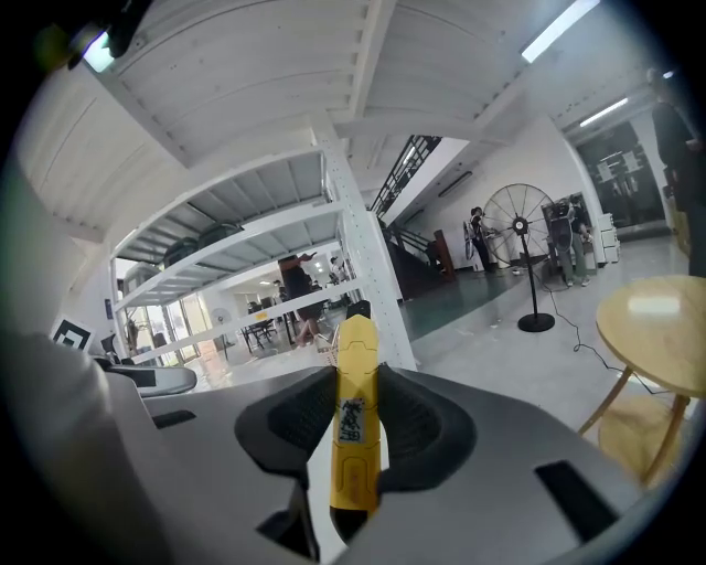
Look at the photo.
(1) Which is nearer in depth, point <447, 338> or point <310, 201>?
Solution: Going with point <310, 201>.
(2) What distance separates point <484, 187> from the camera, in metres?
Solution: 3.02 metres or so.
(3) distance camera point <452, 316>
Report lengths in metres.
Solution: I'd estimate 1.87 metres.
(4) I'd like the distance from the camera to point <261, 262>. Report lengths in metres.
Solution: The camera is 1.39 metres from point <261, 262>.
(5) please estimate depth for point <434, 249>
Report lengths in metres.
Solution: Approximately 4.43 metres.
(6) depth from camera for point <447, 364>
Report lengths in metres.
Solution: That's 1.47 metres.
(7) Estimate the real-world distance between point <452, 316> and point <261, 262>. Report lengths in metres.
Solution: Just about 2.17 metres.
